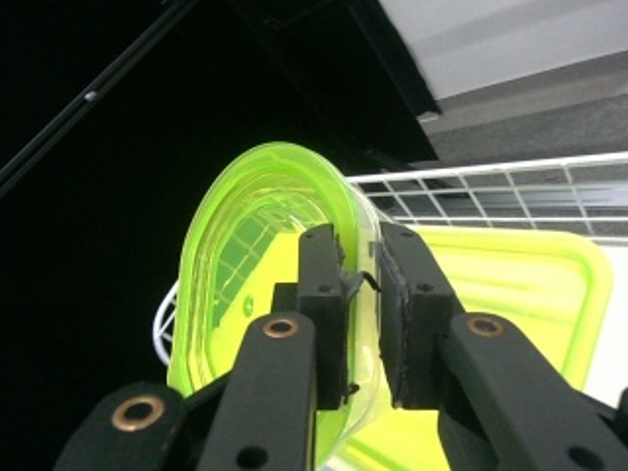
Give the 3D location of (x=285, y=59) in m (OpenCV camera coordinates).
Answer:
(-0.085, -0.532, 1.290)

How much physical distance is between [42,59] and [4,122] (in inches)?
6.68

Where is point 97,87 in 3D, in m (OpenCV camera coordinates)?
(-0.528, -0.362, 1.041)

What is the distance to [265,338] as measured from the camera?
72mm

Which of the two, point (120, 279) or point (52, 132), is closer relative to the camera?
point (52, 132)

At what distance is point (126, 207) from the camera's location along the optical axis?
110.1 cm

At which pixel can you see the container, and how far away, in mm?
[532, 285], 162 mm

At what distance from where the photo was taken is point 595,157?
17.6 cm

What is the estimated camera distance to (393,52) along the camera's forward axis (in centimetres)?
171.6

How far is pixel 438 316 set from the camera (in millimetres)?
78

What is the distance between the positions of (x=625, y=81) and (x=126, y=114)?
59.47 inches

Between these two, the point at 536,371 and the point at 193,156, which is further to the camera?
the point at 193,156

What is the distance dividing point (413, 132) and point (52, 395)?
47.63 inches

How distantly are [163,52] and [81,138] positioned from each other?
0.32m

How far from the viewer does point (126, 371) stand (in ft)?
3.67

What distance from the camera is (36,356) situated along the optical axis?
99.0 cm

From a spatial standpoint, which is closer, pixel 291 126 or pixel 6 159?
pixel 6 159

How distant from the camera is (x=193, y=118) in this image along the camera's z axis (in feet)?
3.94
